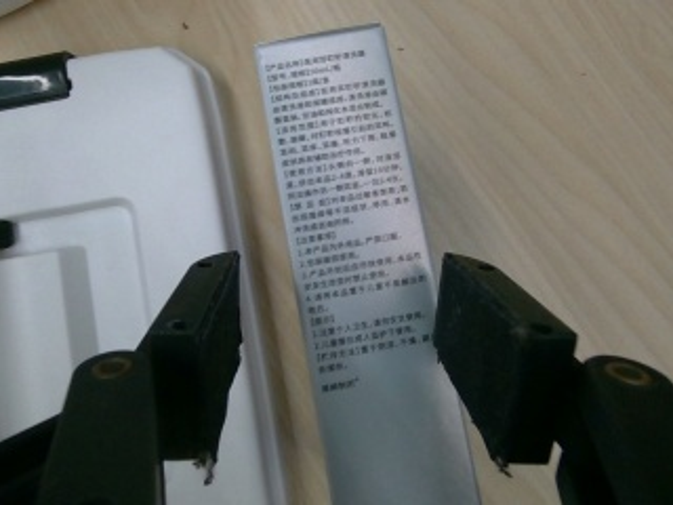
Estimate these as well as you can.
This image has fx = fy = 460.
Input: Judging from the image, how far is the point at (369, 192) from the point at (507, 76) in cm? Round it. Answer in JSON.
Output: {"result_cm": 14}
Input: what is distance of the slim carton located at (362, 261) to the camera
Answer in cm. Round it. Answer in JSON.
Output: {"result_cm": 12}
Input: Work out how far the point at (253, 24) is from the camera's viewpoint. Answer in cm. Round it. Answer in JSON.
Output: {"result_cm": 21}
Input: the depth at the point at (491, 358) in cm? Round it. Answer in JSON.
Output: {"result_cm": 8}
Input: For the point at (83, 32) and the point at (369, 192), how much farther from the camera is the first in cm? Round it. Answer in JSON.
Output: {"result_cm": 9}
